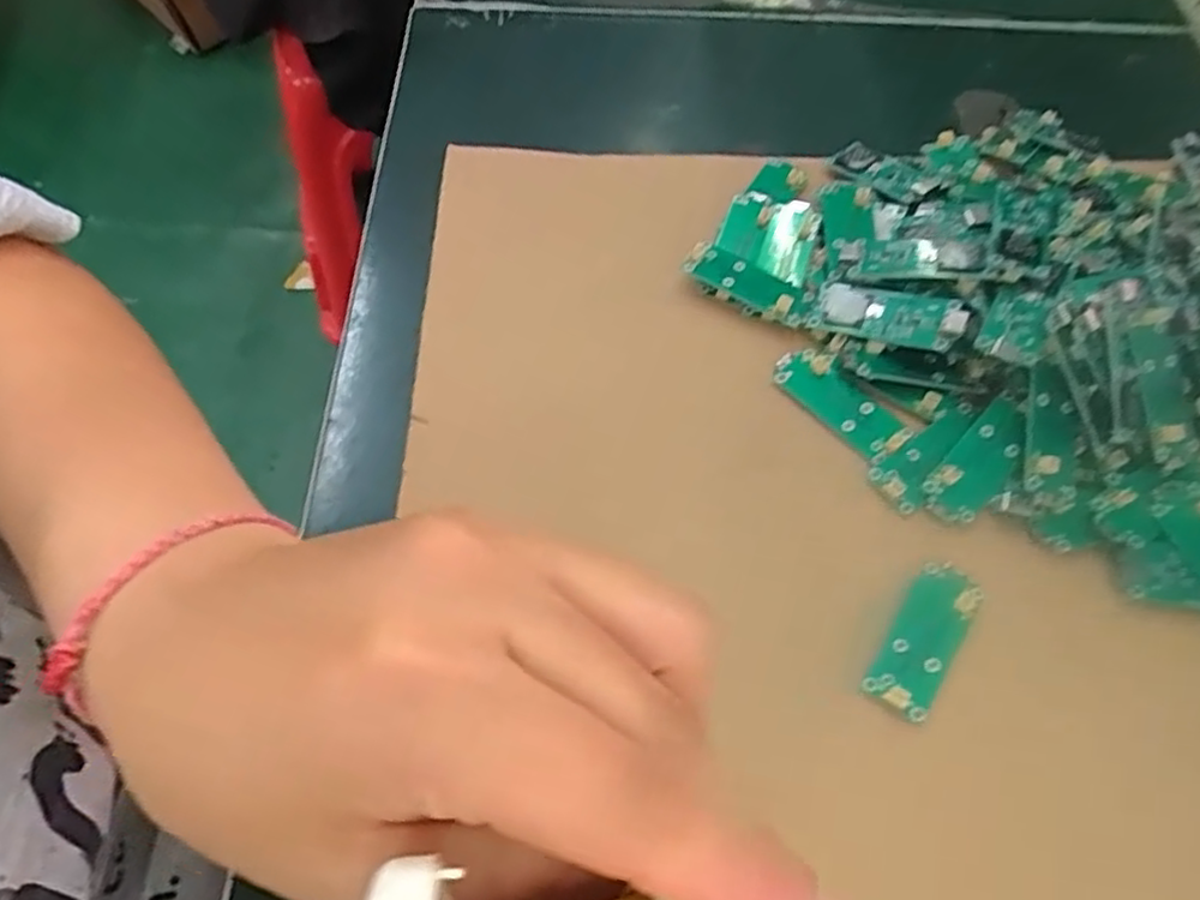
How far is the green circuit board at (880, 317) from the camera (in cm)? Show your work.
Endpoints: (812, 307), (967, 329)
True size ≈ 5.4 cm
Size in the image = √((967 - 812)² + (329 - 307)²) = 157 px
Focal length ≈ 790 px
Distance from the camera = focal length · true size / size in the image = 790 · 5.4 / 157 = 27.2 cm
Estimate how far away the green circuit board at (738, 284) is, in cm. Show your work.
Endpoints: (689, 258), (804, 314)
True size ≈ 4.8 cm
Size in the image = √((804 - 689)² + (314 - 258)²) = 128 px
Distance from the camera = focal length · true size / size in the image = 790 · 4.8 / 128 = 29.6 cm
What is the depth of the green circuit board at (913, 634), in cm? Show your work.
Endpoints: (957, 570), (889, 708)
True size ≈ 4.6 cm
Size in the image = √((957 - 889)² + (708 - 570)²) = 154 px
Distance from the camera = focal length · true size / size in the image = 790 · 4.6 / 154 = 23.6 cm
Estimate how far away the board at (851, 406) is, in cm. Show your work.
Endpoints: (785, 355), (892, 449)
True size ≈ 5.0 cm
Size in the image = √((892 - 785)² + (449 - 355)²) = 142 px
Distance from the camera = focal length · true size / size in the image = 790 · 5.0 / 142 = 27.8 cm
